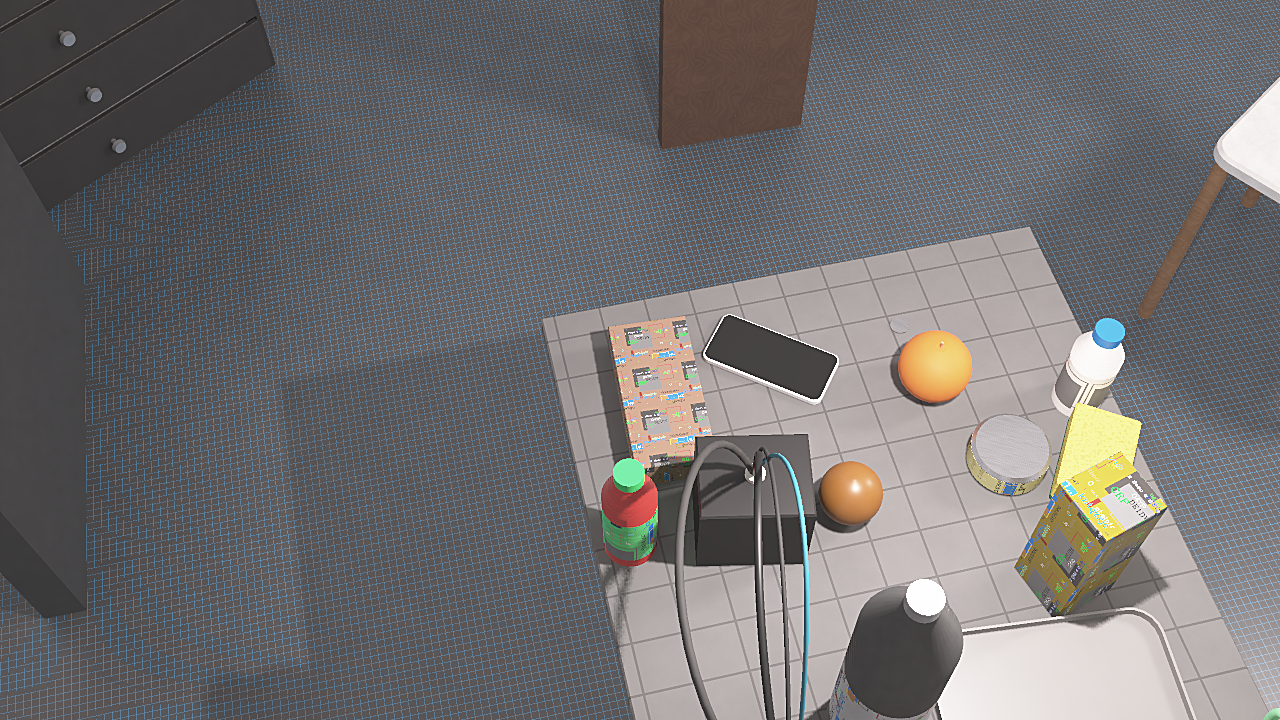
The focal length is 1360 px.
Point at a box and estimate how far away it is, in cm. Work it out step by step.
Pixel: (659, 395)
Endpoints: (621, 407), (701, 392)
Size in the image = √((701 − 621)² + (407 − 392)²) = 81 px
Real size ≈ 8.8 cm
Distance from the camera = focal length × real size / size in the image = 1360 × 8.8 / 81 = 147.8 cm
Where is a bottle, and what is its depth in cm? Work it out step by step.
Pixel: (1090, 367)
Endpoints: (1068, 356), (1113, 379)
Size in the image = √((1113 − 1068)² + (379 − 356)²) = 51 px
Real size ≈ 5.2 cm
Distance from the camera = focal length × real size / size in the image = 1360 × 5.2 / 51 = 138.7 cm
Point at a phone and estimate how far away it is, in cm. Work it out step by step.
Pixel: (771, 359)
Endpoints: (712, 335), (829, 382)
Size in the image = √((829 − 712)² + (382 − 335)²) = 126 px
Real size ≈ 14.3 cm
Distance from the camera = focal length × real size / size in the image = 1360 × 14.3 / 126 = 154.3 cm
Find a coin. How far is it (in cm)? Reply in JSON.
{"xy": [899, 325], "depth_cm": 156.3}
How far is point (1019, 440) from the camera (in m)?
1.441
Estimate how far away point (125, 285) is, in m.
2.649
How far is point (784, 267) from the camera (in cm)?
266.7
